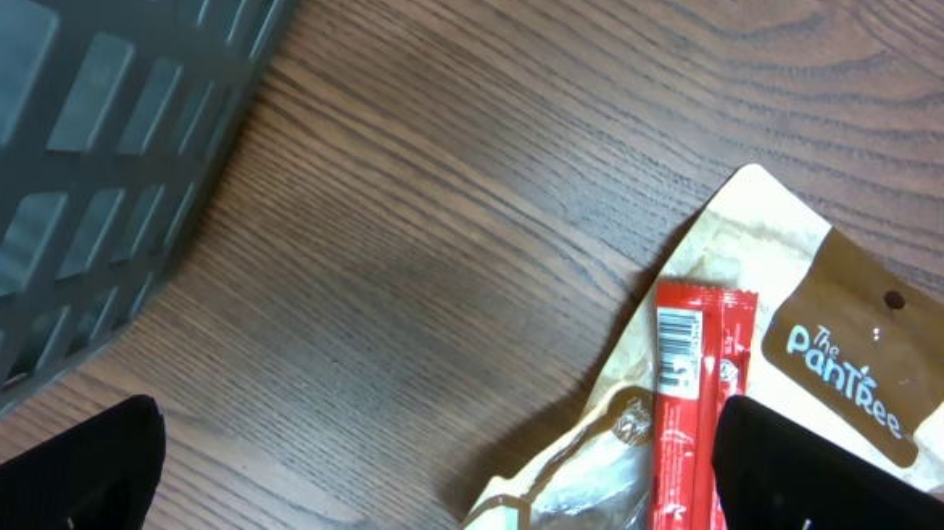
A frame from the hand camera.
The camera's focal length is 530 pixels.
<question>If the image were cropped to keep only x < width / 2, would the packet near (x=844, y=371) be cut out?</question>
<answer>Yes</answer>
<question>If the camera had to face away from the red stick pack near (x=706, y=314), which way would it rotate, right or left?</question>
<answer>Left</answer>
